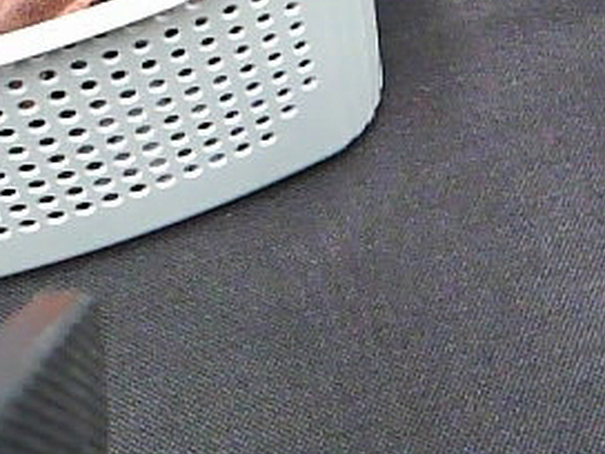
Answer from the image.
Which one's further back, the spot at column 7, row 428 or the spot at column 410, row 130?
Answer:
The spot at column 410, row 130
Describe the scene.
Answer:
A pale grey basket with rows of small holes and a white rim sits on a dark, textured fabric surface. Something brownish-pink is partly visible inside it at the top left. A blurry dark object with a reddish-brown edge, possibly part of the gripper, shows at the lower left.
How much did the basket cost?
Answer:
I can't tell the basket's price from the photo.
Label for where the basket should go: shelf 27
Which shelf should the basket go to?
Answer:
Shelf 27.
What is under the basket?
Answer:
A dark fabric surface.
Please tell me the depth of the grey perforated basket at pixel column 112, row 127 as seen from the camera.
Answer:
37.8 centimetres
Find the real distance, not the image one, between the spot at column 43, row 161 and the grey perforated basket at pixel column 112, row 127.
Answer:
2.6 centimetres
